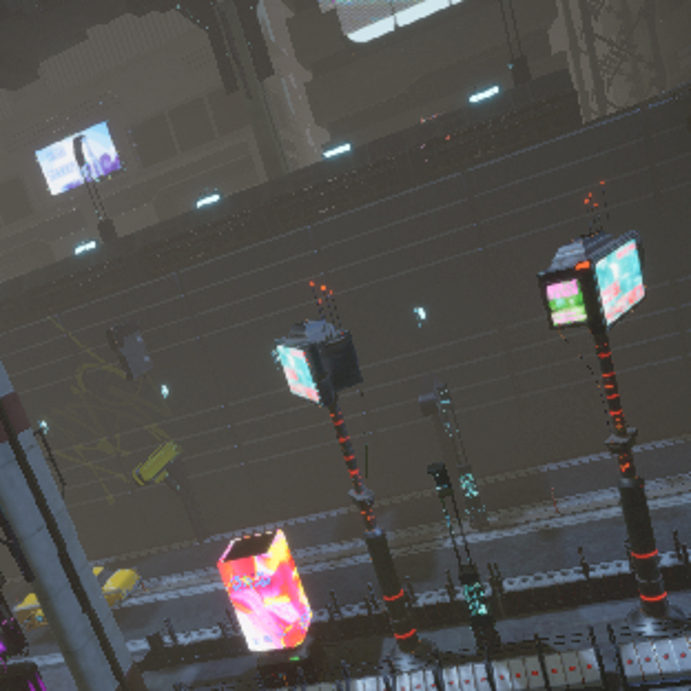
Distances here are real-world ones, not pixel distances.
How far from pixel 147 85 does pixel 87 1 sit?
43.3 feet

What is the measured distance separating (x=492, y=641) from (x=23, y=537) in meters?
12.7

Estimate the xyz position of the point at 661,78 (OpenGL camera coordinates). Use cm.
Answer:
(1426, 1182, -3683)

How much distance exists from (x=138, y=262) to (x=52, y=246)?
19191 millimetres

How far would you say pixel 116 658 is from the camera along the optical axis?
19.2 metres

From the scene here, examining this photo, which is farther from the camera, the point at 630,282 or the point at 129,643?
the point at 129,643

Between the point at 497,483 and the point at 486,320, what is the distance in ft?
21.5

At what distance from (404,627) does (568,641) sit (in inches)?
163

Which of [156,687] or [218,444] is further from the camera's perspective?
[218,444]

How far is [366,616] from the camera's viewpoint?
20.3m

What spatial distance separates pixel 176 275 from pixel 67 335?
19.8ft

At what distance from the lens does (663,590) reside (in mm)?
17441

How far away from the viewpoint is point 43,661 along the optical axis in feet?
79.9

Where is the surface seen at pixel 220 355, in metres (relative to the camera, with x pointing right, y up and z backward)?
(-5.53, -0.60, -30.66)

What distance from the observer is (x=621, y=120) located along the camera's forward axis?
2688 cm

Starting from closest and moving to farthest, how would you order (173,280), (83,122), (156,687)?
(156,687) → (173,280) → (83,122)

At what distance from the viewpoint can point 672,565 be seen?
1875 centimetres

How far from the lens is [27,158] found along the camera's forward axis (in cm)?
4559

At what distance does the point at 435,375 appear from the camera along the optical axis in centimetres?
2869

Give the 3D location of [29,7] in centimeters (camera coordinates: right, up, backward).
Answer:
(-1241, 1285, -2880)

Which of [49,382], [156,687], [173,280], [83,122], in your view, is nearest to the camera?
[156,687]

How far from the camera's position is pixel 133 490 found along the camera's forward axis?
106ft

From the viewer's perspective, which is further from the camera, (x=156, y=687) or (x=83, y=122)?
(x=83, y=122)
